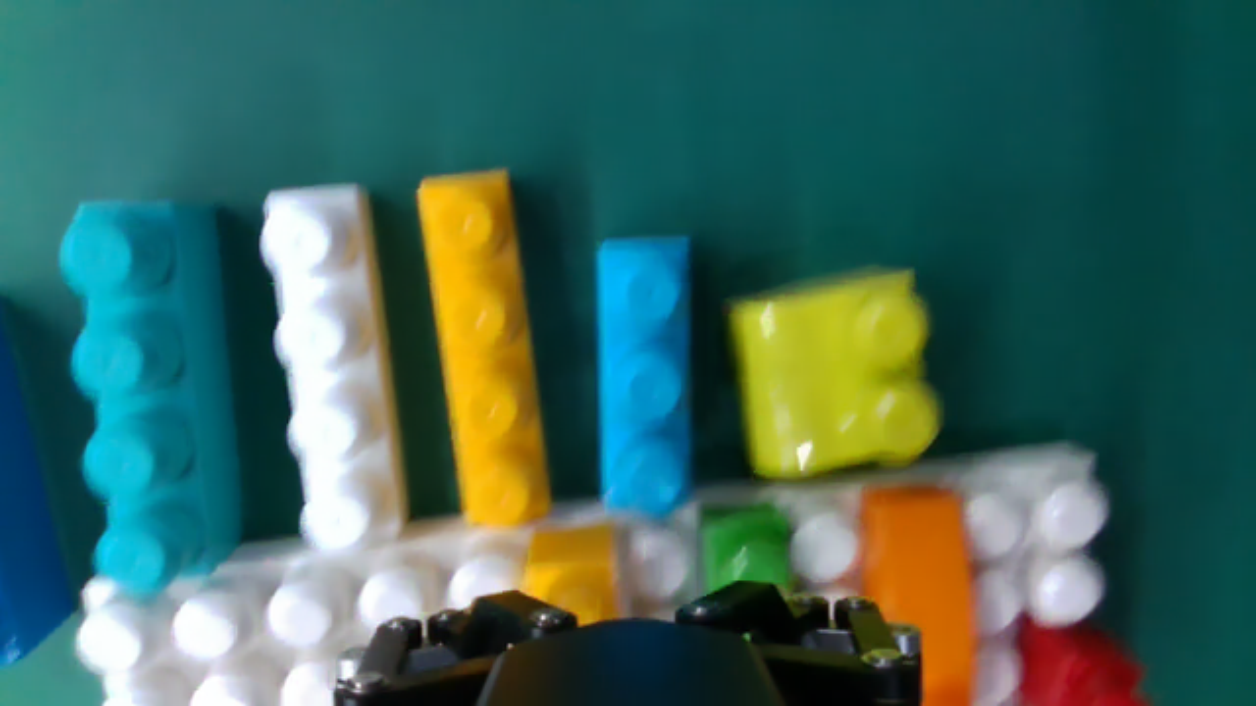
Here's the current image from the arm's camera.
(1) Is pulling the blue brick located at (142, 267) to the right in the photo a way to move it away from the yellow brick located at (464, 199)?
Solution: No.
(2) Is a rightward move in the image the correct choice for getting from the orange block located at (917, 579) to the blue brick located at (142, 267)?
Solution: No.
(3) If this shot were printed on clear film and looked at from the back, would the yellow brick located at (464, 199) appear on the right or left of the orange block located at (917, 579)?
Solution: Right.
